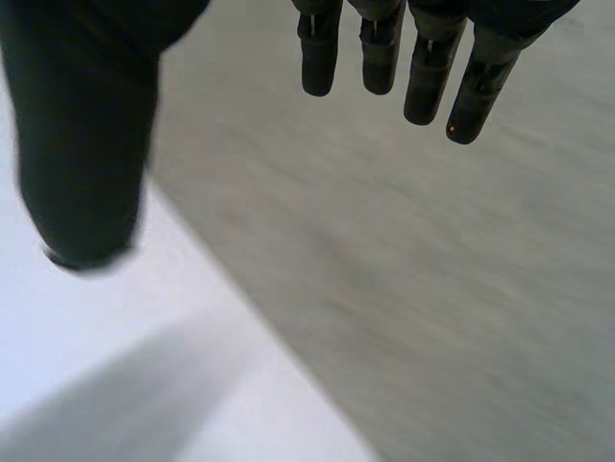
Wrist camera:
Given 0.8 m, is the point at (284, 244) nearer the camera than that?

yes

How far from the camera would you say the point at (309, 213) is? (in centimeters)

Close to 55.3 cm.

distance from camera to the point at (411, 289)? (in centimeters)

Depth: 53.5 cm.

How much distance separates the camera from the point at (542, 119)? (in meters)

0.473 m.

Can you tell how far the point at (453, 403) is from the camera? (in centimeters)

Maybe 54.2 cm.

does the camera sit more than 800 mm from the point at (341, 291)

no

